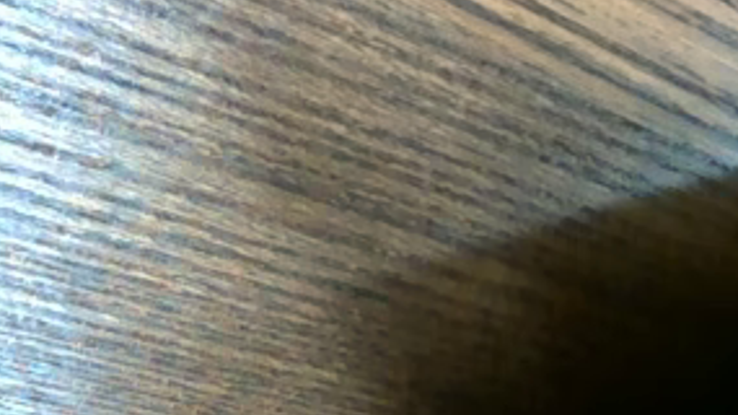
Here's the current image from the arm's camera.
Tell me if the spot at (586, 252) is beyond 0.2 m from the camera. no
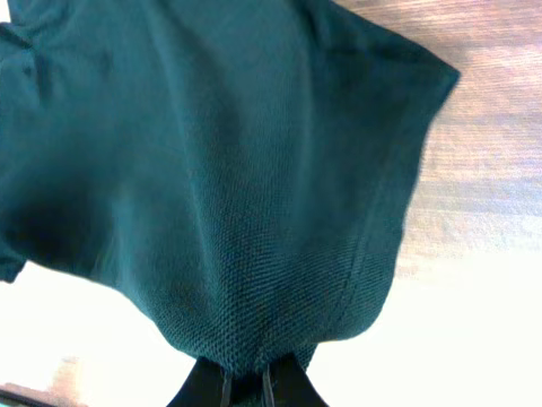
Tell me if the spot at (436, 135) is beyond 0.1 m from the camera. yes
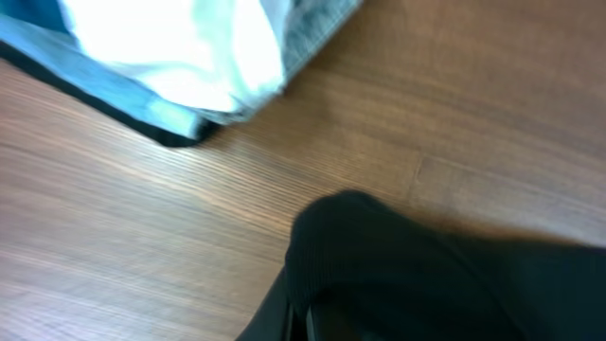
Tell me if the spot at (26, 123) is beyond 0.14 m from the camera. yes
